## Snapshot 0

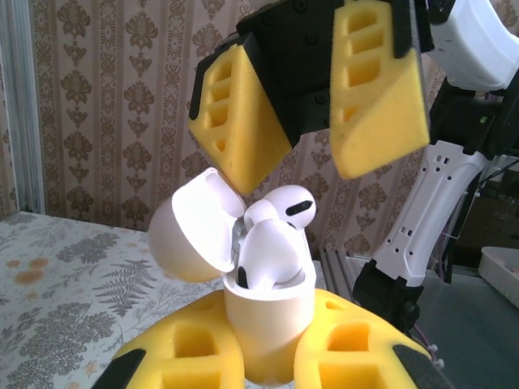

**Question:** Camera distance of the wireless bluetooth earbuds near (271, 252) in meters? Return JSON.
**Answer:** {"answer_m": 0.074}

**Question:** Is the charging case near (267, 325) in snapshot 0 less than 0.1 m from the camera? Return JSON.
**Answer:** {"answer": true}

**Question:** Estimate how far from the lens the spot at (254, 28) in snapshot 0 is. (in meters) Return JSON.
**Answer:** {"answer_m": 0.147}

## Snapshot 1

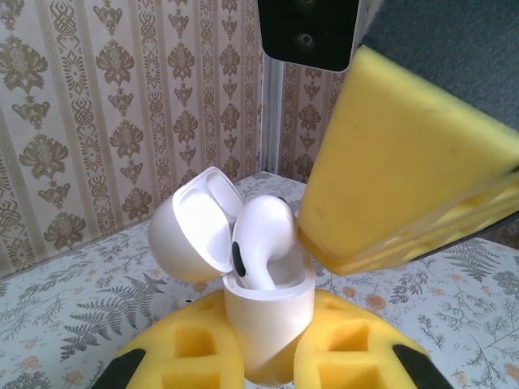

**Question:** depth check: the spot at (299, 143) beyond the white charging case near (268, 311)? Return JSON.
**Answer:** {"answer": true}

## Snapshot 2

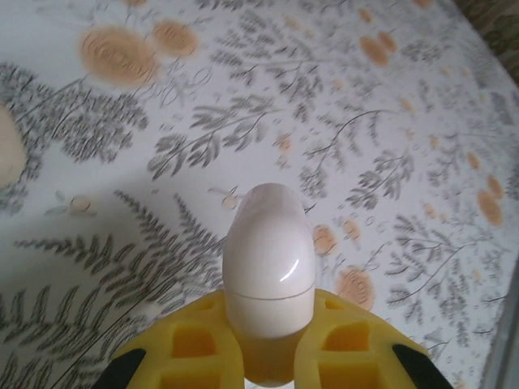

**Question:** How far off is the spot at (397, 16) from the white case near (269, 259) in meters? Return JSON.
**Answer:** {"answer_m": 0.445}

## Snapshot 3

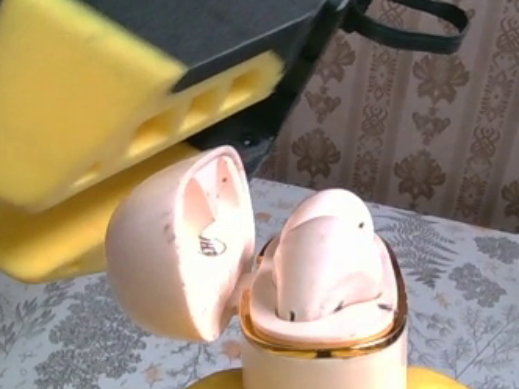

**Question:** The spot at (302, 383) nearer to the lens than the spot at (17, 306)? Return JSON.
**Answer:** {"answer": true}

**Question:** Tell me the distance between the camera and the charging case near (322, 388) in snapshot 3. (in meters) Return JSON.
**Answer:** {"answer_m": 0.070}

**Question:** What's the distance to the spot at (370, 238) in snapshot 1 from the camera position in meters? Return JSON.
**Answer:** {"answer_m": 0.059}

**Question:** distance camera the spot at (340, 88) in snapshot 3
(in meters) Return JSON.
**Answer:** {"answer_m": 0.769}

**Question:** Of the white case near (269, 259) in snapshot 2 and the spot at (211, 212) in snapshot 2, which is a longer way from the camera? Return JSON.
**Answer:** {"answer": "spot at (211, 212) in snapshot 2"}

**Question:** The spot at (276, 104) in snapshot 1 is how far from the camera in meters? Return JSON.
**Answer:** {"answer_m": 0.876}

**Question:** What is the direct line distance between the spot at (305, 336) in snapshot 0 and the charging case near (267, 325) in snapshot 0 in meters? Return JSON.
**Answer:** {"answer_m": 0.010}

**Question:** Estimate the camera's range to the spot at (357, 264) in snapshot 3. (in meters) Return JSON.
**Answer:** {"answer_m": 0.076}

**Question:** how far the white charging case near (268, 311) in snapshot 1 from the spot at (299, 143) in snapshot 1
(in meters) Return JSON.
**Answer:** {"answer_m": 0.850}

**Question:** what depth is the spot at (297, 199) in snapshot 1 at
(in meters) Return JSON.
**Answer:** {"answer_m": 0.744}

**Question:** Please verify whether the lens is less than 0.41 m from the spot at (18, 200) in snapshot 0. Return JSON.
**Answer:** {"answer": false}

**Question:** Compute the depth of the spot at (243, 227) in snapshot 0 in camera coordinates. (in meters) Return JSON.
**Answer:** {"answer_m": 0.084}

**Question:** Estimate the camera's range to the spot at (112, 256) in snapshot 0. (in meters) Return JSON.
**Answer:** {"answer_m": 0.624}

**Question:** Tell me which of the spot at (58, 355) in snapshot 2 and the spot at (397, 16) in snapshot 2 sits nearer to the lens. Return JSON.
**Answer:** {"answer": "spot at (58, 355) in snapshot 2"}

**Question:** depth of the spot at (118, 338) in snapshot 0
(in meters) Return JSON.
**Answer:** {"answer_m": 0.446}

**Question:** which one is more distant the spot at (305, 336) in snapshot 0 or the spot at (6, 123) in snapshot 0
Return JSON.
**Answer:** {"answer": "spot at (6, 123) in snapshot 0"}

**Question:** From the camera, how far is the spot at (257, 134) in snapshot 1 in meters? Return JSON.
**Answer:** {"answer_m": 0.907}

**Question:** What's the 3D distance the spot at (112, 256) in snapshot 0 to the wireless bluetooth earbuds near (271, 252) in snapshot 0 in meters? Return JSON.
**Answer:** {"answer_m": 0.636}

